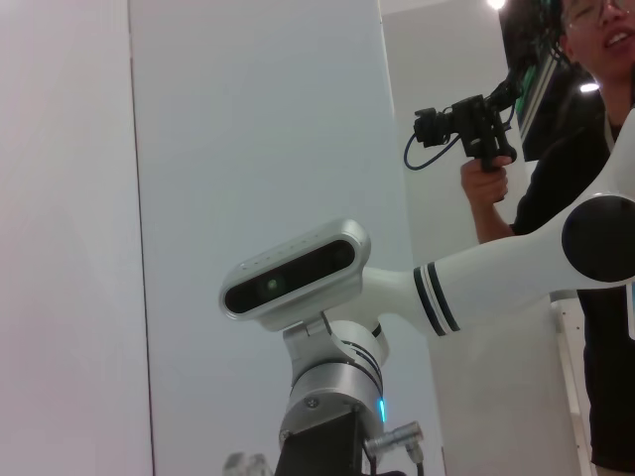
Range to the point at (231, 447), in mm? Approx. 825 mm.
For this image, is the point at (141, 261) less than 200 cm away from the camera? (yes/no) Yes.
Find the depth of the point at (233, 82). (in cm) Approx. 94.3 cm.
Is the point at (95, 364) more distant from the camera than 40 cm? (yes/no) Yes.
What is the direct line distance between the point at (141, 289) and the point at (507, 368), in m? Approx. 1.254 m.
